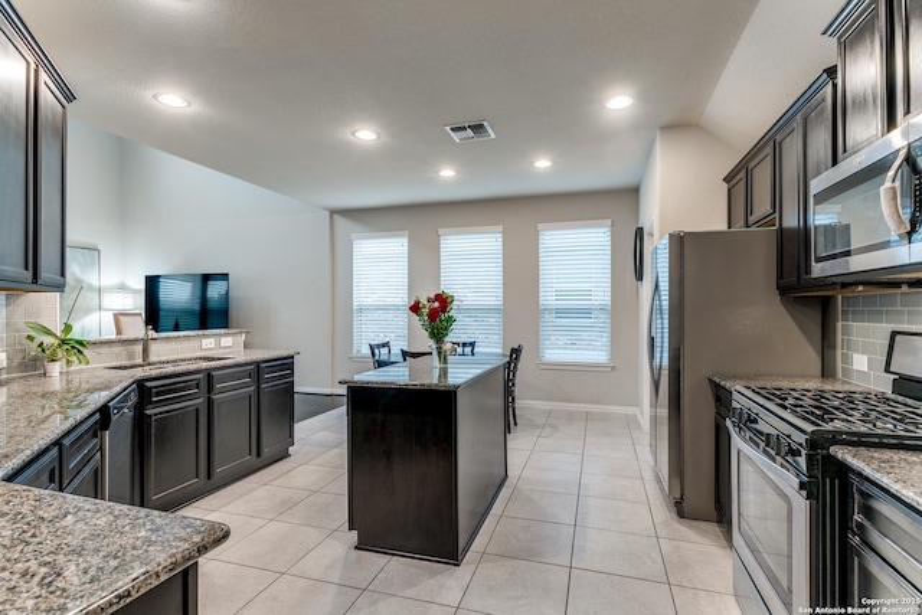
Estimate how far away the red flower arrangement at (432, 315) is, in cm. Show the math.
Edges: (441, 290), (441, 345)
Real span: about 35.4 cm
Span in pixels = 345 - 290 = 55 px
Focal length: about 460 px
Distance = focal length * real span / span in pixels = 460 * 35.4 / 55 = 296.1 cm
